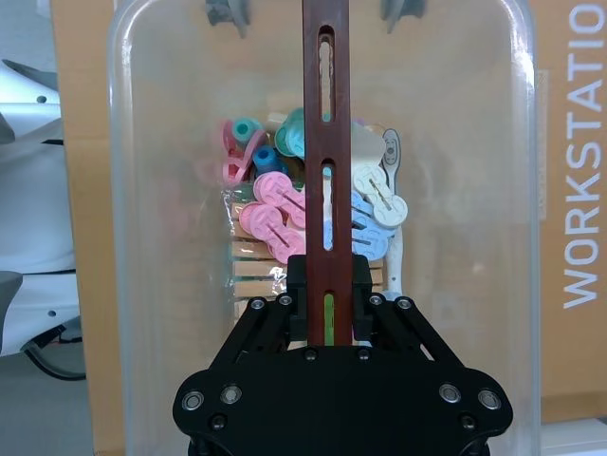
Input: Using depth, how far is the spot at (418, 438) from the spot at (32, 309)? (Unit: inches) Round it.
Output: 21 inches
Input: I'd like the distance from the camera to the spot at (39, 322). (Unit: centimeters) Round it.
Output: 56 centimeters
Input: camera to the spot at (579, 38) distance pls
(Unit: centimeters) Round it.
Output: 37 centimeters
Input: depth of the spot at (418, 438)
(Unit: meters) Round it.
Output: 0.10 meters
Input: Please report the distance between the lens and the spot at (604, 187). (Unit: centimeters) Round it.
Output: 38 centimeters
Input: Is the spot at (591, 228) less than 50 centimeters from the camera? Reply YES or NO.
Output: YES
